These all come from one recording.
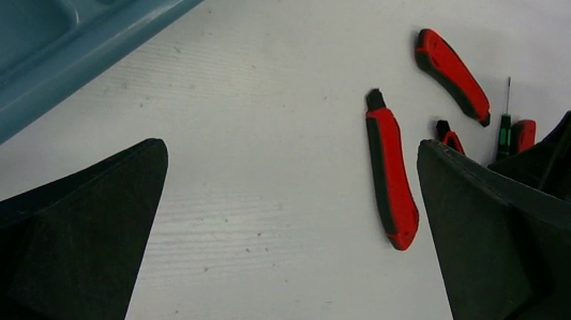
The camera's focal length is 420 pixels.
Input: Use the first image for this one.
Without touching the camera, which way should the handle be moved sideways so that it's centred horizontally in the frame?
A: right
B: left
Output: B
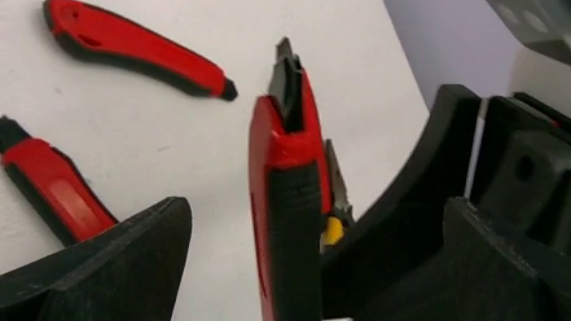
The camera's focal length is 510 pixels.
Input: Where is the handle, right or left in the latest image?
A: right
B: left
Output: B
